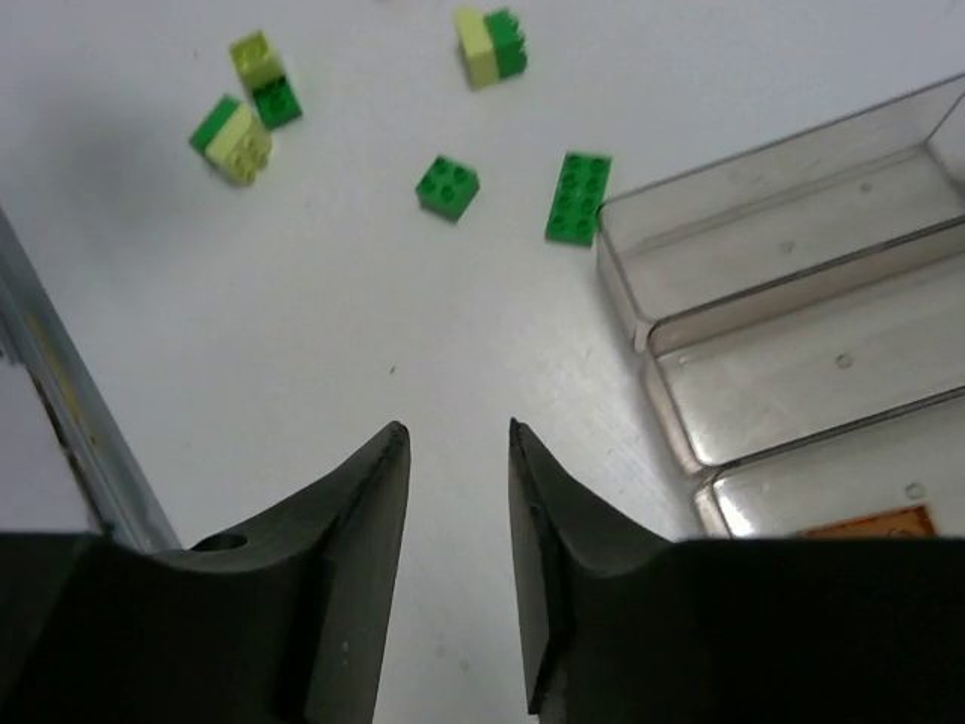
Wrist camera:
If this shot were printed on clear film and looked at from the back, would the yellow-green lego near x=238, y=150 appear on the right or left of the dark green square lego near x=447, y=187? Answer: Right
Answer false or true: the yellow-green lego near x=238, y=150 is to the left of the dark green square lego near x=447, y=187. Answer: True
